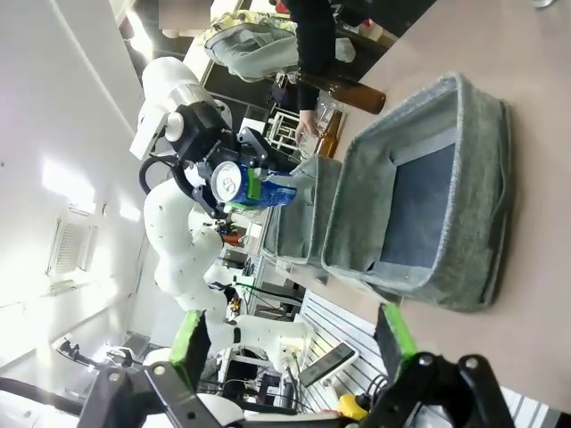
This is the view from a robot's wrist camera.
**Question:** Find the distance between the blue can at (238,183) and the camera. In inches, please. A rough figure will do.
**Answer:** 15

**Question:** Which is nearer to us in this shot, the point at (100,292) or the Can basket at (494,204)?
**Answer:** Can basket at (494,204)

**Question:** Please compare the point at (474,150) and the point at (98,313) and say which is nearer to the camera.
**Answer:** point at (474,150)

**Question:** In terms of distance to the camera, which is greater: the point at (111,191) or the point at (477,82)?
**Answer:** point at (111,191)

